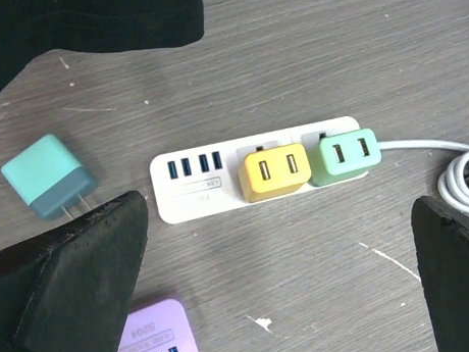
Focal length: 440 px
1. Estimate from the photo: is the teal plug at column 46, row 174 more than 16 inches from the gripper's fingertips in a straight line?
No
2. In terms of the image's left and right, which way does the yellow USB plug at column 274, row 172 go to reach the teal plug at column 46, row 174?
left
